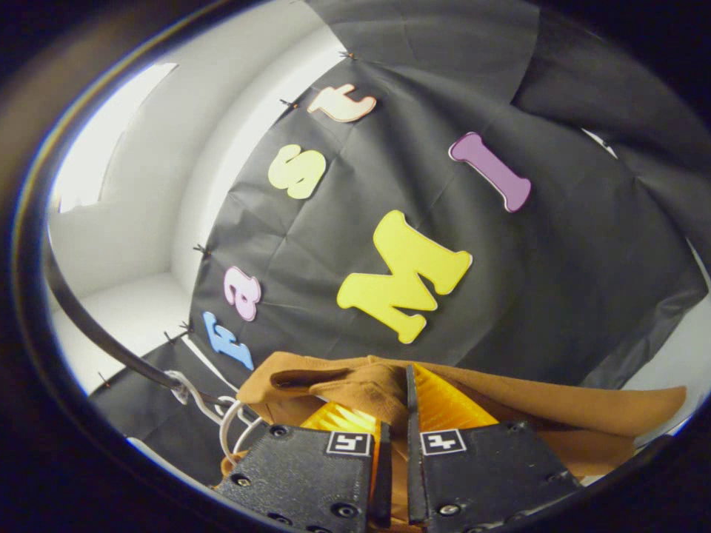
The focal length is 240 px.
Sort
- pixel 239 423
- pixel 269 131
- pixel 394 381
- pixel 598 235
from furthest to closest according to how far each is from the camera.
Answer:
pixel 269 131
pixel 239 423
pixel 598 235
pixel 394 381

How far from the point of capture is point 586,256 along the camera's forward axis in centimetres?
45.9

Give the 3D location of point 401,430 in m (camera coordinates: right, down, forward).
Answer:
(0.016, 0.080, 0.077)

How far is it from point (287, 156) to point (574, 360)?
1321mm

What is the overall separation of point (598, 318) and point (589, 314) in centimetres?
5.3

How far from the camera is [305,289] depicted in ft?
2.409

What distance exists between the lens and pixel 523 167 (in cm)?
51.5

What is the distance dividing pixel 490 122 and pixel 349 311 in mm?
818

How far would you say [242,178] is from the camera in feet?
2.904

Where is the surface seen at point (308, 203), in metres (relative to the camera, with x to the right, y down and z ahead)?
(-0.162, -0.236, 0.757)

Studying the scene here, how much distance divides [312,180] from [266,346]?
2.188 feet

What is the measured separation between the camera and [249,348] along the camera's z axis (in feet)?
2.580

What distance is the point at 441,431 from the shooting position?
63mm

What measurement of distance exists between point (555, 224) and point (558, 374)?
1.862 feet

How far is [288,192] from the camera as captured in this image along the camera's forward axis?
30.96 inches

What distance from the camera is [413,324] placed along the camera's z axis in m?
0.626

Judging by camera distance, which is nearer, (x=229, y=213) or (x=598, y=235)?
(x=598, y=235)

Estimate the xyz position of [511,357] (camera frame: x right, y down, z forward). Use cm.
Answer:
(44.9, 31.1, 54.2)

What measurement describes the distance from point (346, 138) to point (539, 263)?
77.5cm

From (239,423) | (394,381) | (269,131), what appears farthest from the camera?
(269,131)

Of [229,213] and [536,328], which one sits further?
[229,213]

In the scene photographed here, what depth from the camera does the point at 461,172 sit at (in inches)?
23.00

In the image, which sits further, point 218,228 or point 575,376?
point 218,228
